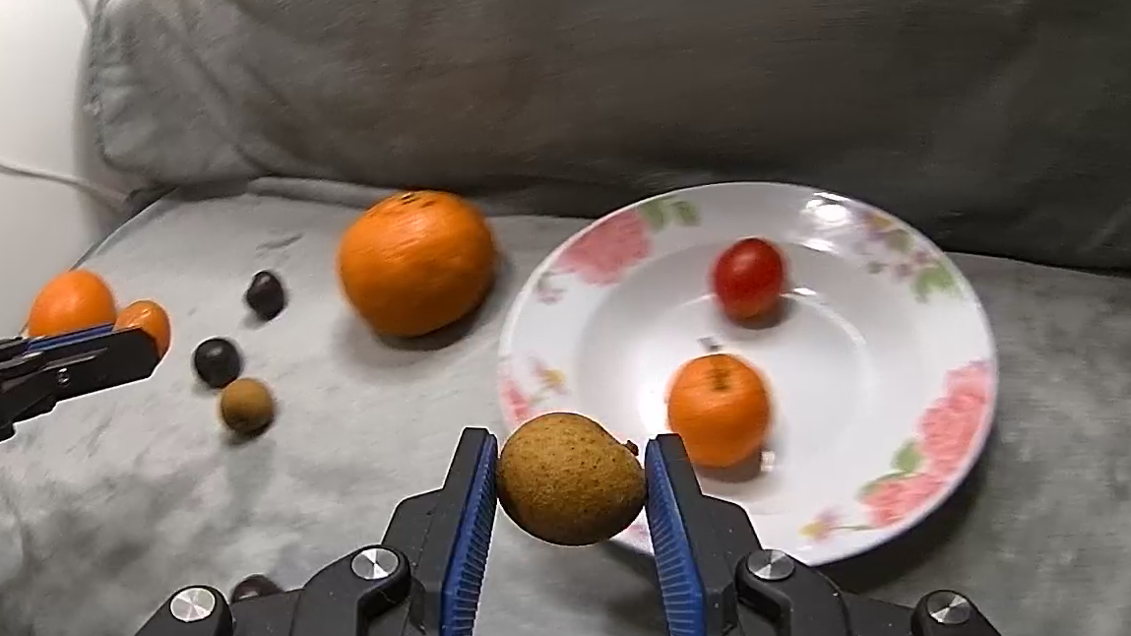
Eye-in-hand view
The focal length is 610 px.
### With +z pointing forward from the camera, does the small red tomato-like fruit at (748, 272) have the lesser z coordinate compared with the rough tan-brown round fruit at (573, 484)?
no

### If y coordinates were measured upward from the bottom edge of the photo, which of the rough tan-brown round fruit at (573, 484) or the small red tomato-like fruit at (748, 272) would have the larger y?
the small red tomato-like fruit

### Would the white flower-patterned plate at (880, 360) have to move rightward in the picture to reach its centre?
no

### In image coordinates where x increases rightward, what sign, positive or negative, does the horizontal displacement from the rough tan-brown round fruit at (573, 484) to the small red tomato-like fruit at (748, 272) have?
positive

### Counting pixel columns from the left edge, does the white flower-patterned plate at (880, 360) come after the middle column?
yes

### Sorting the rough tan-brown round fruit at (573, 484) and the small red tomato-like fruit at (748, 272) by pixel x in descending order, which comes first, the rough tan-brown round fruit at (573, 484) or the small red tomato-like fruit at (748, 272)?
the small red tomato-like fruit

